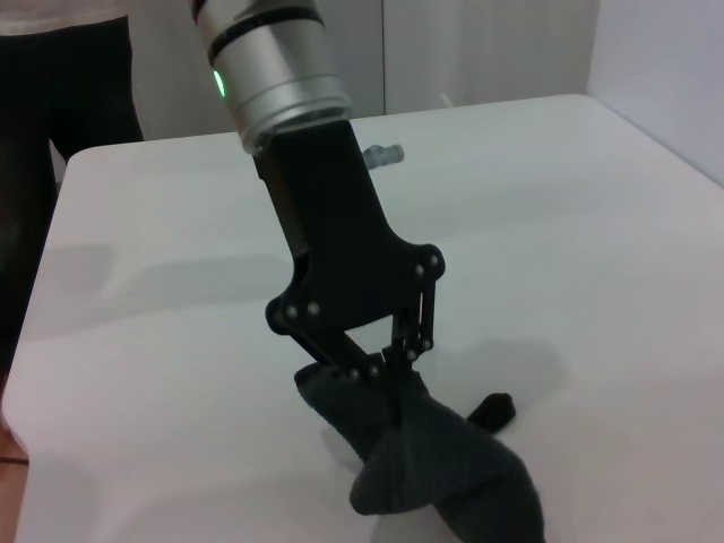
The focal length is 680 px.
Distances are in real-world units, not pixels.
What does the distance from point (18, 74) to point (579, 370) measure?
3.033ft

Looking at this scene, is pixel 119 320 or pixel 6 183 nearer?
pixel 119 320

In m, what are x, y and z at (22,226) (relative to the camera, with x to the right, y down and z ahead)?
(-0.560, -0.076, 1.114)

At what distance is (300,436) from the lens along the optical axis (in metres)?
0.389

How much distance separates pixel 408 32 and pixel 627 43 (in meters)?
1.092

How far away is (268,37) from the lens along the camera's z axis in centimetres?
28.6

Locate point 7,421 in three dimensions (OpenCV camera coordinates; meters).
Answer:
(-0.211, 0.086, 0.403)

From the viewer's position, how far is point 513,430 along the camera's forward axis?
0.391 m

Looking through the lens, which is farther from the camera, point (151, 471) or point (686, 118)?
point (686, 118)

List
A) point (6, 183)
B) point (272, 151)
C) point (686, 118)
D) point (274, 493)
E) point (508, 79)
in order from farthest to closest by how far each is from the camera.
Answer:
point (508, 79), point (6, 183), point (686, 118), point (274, 493), point (272, 151)

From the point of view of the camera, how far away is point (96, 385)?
42.6cm

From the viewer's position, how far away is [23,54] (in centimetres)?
98.8

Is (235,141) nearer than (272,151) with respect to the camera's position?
No

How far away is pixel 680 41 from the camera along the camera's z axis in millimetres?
656

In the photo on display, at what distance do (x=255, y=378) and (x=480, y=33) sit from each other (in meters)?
1.152

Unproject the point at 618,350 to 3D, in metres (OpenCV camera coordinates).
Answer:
(0.161, 0.050, 0.447)

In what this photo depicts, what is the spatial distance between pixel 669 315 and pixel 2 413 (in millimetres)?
432

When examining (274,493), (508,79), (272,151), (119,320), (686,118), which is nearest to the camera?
(272,151)

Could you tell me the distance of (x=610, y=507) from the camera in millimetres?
350

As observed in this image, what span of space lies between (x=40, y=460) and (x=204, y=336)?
0.124 metres

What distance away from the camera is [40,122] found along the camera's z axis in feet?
3.492

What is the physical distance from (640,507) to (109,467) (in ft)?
0.916

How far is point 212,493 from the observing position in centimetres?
35.9
